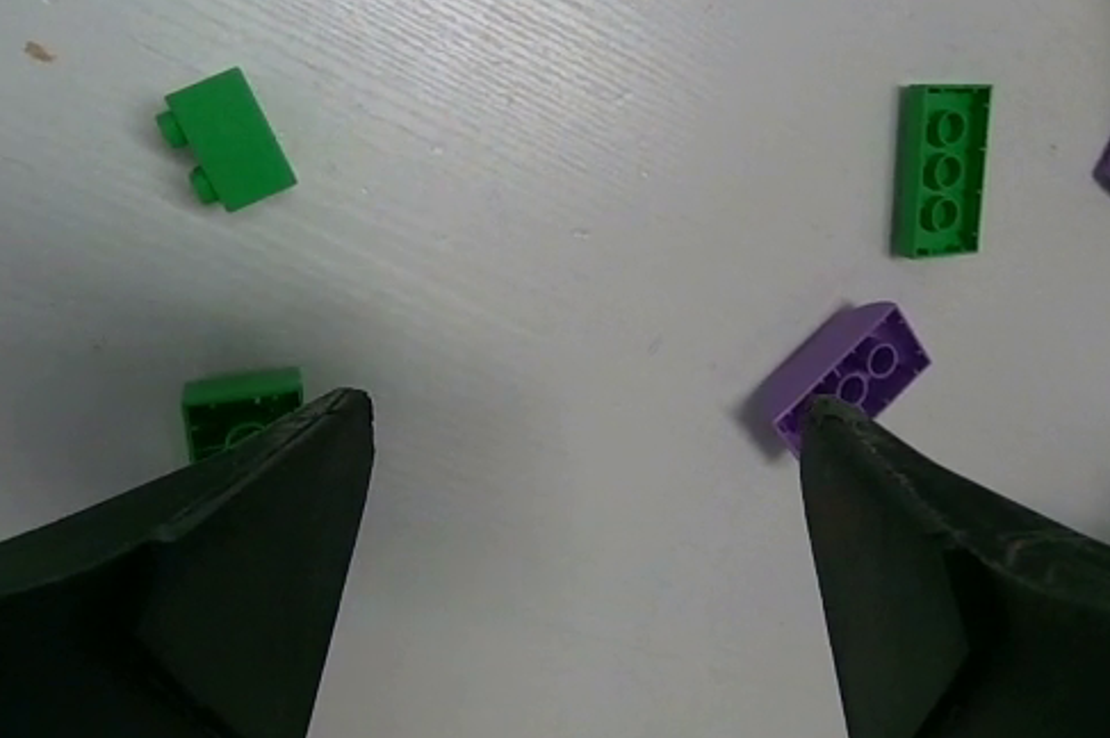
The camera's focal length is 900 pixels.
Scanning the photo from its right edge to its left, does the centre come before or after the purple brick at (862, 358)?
after

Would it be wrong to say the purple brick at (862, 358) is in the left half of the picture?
yes

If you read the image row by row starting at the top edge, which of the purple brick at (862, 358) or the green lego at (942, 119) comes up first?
the green lego

